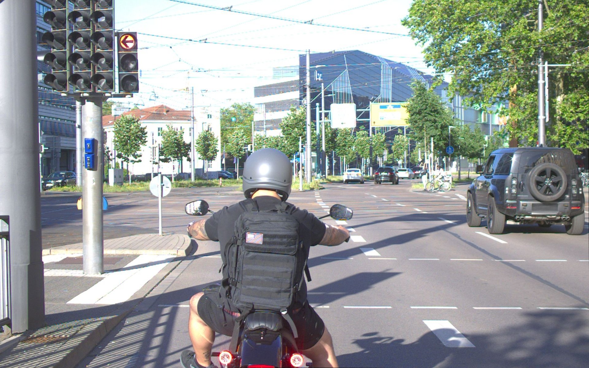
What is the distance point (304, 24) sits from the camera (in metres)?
30.2

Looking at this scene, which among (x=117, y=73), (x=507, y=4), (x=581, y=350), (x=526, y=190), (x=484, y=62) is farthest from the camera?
(x=484, y=62)

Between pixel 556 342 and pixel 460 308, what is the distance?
2.17 metres

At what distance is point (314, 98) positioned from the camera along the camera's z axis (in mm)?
74075

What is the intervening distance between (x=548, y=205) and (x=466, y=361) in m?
13.9

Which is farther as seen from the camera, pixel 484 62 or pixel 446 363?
pixel 484 62

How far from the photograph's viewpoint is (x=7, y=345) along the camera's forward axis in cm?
807

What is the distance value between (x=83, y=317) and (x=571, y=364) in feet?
14.9

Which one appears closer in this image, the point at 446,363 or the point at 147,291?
the point at 446,363

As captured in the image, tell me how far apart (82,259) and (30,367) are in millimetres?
9354

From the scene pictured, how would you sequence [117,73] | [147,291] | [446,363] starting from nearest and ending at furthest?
[446,363] < [147,291] < [117,73]

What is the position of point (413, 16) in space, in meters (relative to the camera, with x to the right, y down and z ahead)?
(8.17, -10.99, 70.92)

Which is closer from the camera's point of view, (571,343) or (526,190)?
(571,343)

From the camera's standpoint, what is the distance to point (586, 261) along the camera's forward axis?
17294mm

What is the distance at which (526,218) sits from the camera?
22.3 metres

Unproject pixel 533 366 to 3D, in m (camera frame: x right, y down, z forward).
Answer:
(1.86, 1.43, 8.14)

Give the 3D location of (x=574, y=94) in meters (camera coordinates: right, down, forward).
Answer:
(17.63, -5.35, 65.74)

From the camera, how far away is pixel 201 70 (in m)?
44.2

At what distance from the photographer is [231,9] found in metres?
26.9

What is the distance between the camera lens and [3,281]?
8255 millimetres

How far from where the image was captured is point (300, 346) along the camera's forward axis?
5094mm

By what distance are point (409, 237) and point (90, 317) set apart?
12.4 m

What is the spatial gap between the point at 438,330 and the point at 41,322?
3.63 metres
